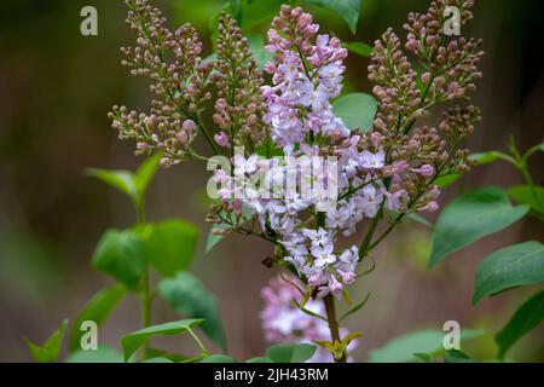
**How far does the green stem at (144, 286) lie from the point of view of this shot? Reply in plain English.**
Relative to the camera, the green stem at (144, 286) sits at a depth of 27.4 inches.

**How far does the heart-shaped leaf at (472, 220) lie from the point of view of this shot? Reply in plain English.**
Relative to the camera, the heart-shaped leaf at (472, 220) sits at a depth of 24.4 inches.

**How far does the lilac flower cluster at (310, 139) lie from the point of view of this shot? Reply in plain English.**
Relative to the camera, the lilac flower cluster at (310, 139) sits at a depth of 20.4 inches.

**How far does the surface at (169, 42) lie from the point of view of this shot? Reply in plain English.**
Relative to the camera, the surface at (169, 42) sits at a depth of 20.8 inches.

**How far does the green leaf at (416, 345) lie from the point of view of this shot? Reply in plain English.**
Relative to the camera, the green leaf at (416, 345) sits at a depth of 27.0 inches.

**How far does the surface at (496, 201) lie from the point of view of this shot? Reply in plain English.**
Relative to the camera, the surface at (496, 201) sits at a depth of 25.0 inches.

